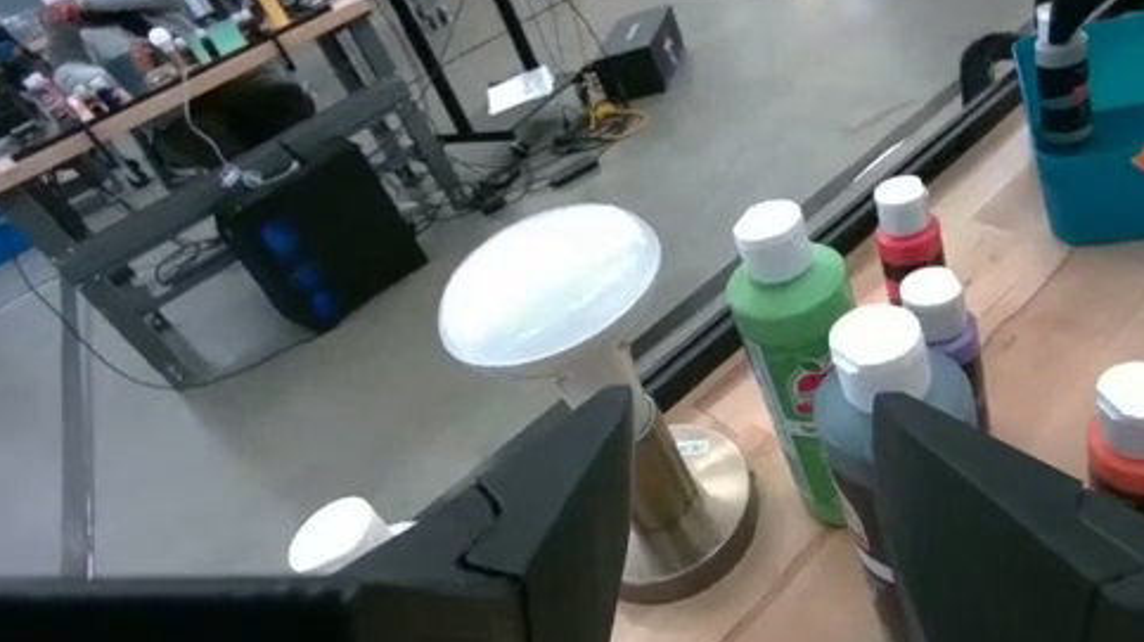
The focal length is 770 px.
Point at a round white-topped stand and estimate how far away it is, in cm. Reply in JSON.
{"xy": [548, 290], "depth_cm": 29.7}
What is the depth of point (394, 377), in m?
2.201
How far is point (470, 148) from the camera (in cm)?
335.3
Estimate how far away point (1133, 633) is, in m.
0.054
